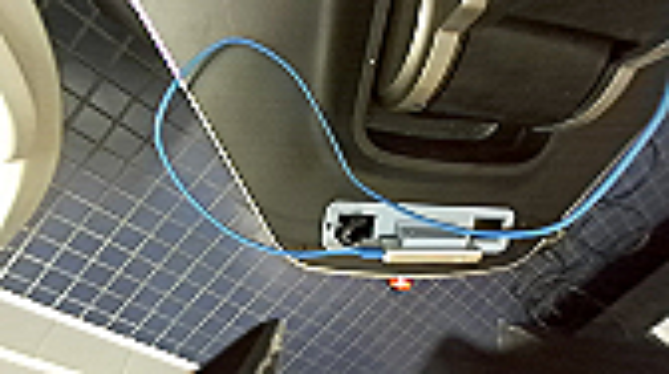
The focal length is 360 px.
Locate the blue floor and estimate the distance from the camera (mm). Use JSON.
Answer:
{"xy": [129, 260], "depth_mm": 686}

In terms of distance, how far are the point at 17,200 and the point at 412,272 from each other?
0.339 m

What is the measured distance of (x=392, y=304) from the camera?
0.898 meters

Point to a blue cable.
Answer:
[240, 41]

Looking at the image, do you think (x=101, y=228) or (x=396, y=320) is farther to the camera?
(x=396, y=320)

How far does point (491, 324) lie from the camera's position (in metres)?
1.023

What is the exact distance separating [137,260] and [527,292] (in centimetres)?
99.6

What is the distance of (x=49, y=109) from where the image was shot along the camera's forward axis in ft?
0.663

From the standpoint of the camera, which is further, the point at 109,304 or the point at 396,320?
the point at 396,320

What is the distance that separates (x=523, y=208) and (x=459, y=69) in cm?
23.5

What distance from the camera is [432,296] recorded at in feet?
3.020

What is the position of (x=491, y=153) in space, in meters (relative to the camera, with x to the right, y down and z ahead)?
(0.171, -0.046, 0.375)

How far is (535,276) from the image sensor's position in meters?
0.979

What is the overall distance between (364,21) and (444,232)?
0.223 metres

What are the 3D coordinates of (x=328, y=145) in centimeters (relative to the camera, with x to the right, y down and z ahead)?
(-0.1, -4.8, 33.4)

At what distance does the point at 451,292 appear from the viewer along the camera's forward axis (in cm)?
93.0

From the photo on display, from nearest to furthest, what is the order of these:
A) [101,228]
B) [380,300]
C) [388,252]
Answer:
1. [388,252]
2. [101,228]
3. [380,300]

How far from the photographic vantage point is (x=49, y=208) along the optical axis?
24.14 inches

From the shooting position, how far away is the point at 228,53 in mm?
287
